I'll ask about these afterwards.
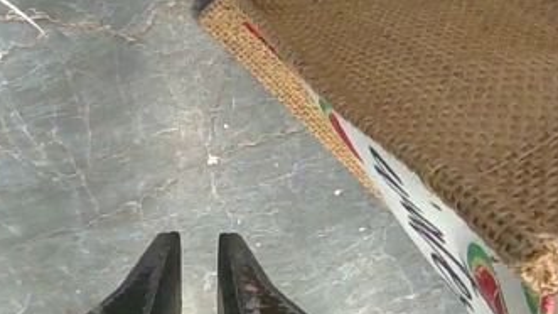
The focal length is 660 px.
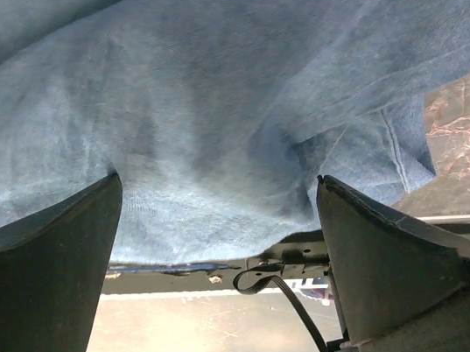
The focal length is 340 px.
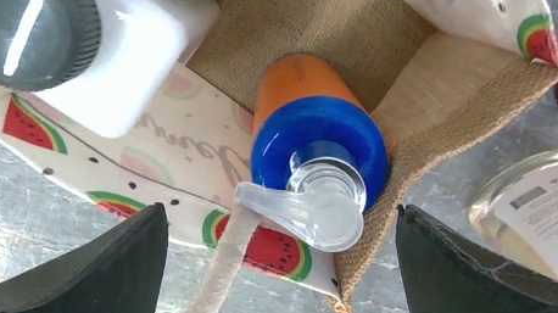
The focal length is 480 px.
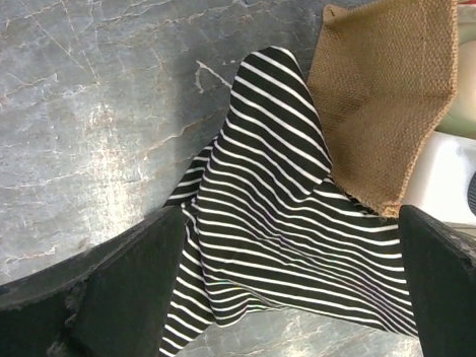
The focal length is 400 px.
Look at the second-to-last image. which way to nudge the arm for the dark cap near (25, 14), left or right Left
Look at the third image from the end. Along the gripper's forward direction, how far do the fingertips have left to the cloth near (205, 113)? Roughly 6 mm
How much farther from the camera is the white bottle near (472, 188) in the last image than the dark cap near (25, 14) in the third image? 78 mm
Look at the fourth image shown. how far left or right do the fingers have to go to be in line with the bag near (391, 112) Right by 63 mm
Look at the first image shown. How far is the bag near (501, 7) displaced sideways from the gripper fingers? Right by 78 mm
